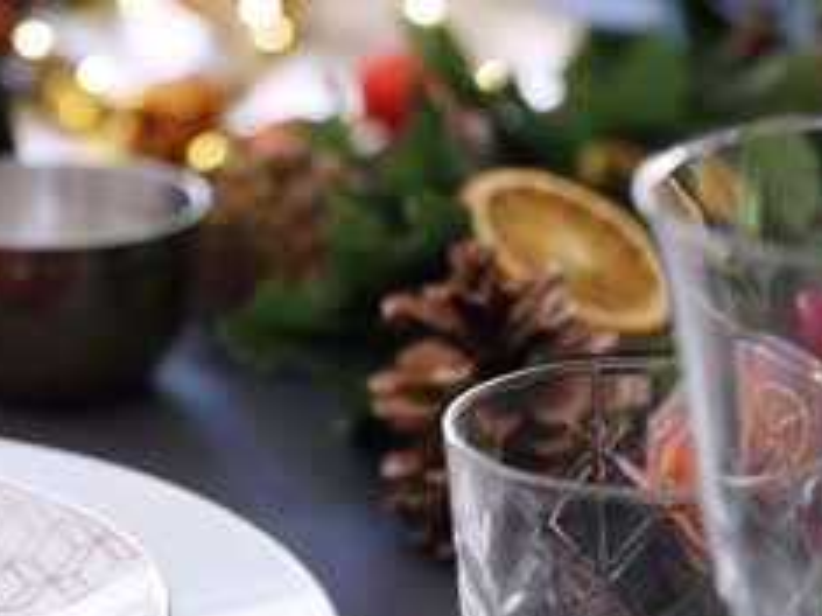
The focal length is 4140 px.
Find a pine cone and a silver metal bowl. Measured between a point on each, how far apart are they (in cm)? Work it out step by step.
Pine cone: at (456, 362), depth ≈ 100.7 cm
Silver metal bowl: at (47, 271), depth ≈ 107.8 cm
Difference across the image ≈ 11.0 cm
Depth difference = 107.8 - 100.7 = 7.1 cm
Distance = √(difference across the image² + depth difference²) = √(11.0² + 7.1²) = 13.1 cm
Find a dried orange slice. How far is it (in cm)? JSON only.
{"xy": [571, 246], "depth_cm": 107.8}
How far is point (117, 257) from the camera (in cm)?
108.3
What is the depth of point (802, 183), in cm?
80.4
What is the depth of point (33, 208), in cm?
114.6
